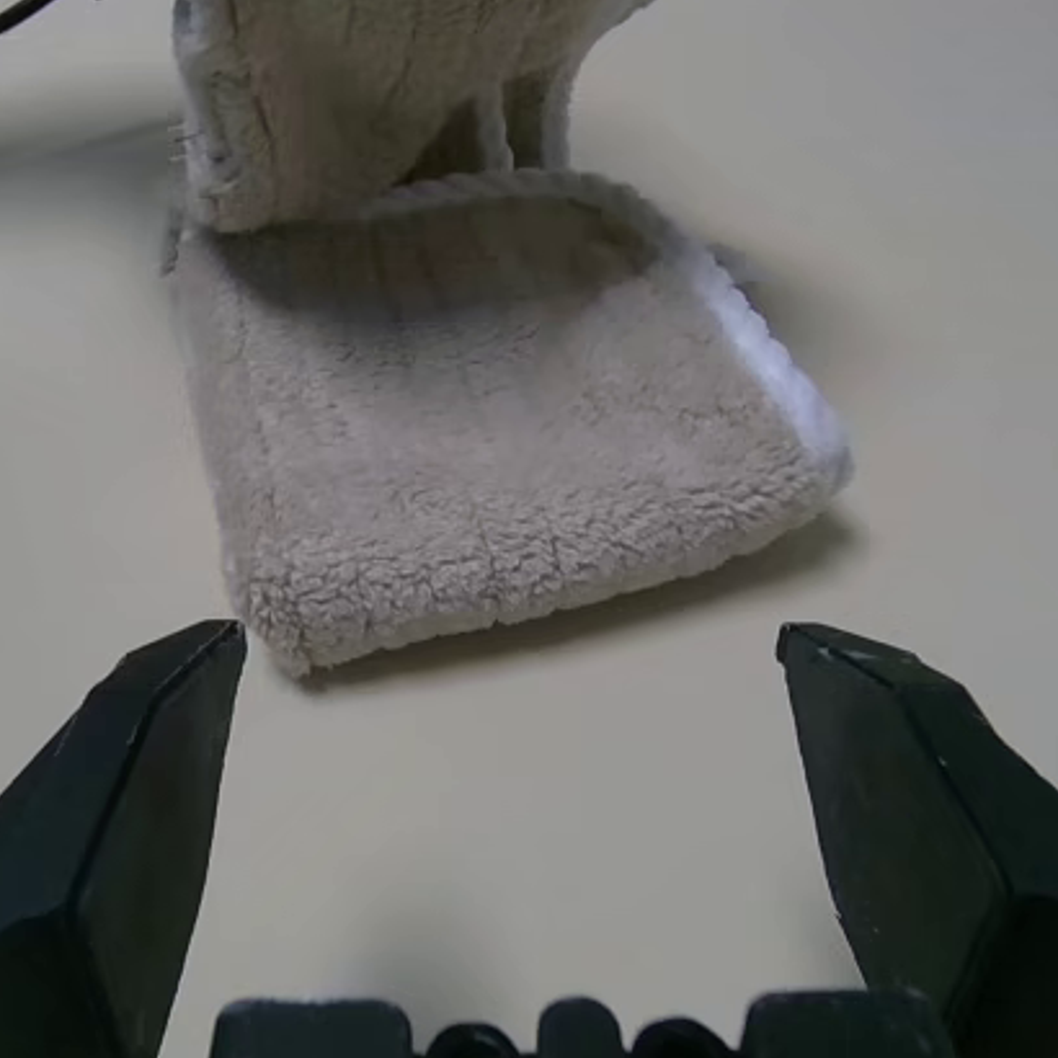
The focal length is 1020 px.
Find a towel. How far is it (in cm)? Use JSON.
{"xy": [494, 401], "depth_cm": 24.0}
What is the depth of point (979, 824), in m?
0.08
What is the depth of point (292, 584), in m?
0.20
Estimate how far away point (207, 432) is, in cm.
24.7
